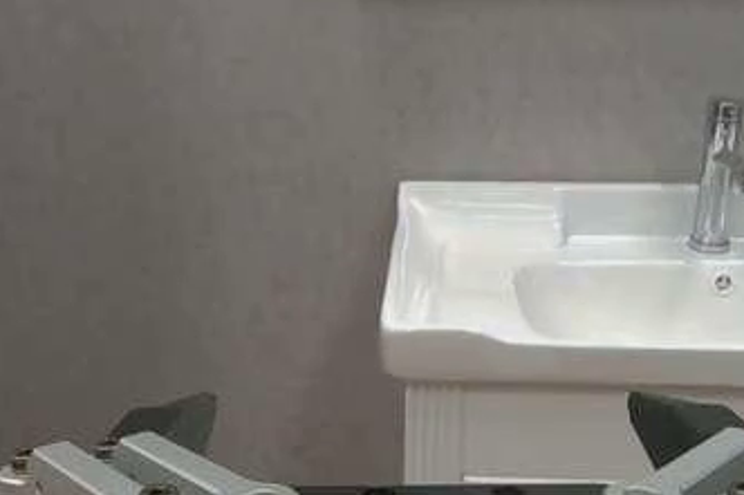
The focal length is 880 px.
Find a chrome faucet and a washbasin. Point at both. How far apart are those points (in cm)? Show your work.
Chrome faucet: at (724, 166), depth: about 105.6 cm
Washbasin: at (521, 283), depth: about 103.9 cm
Difference across the image: about 28.5 cm
Depth difference = 105.6 - 103.9 = 1.7 cm
Straight-line distance = sqrt(difference across the image^2 + depth difference^2) = sqrt(28.5^2 + 1.7^2) = 28.6 cm
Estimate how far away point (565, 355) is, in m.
0.679
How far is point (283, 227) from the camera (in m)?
1.196
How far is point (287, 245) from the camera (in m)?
1.202
